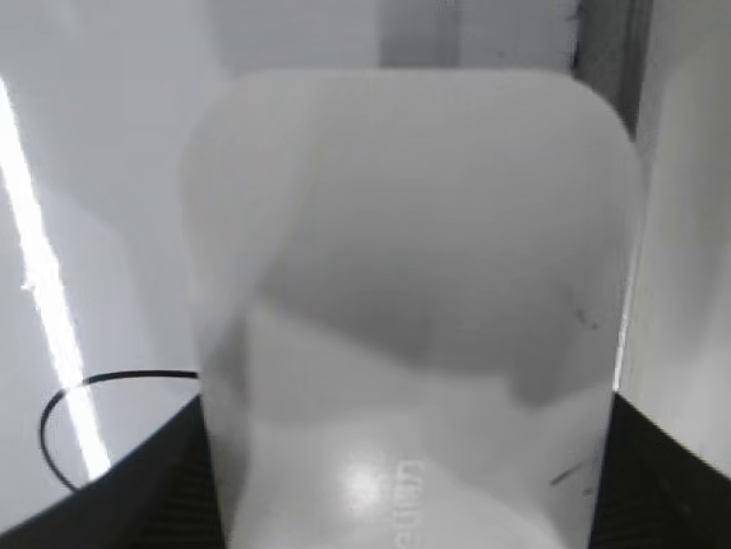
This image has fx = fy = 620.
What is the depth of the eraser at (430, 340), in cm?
8.9
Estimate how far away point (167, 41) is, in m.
0.131
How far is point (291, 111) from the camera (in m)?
0.078
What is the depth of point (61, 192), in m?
0.145
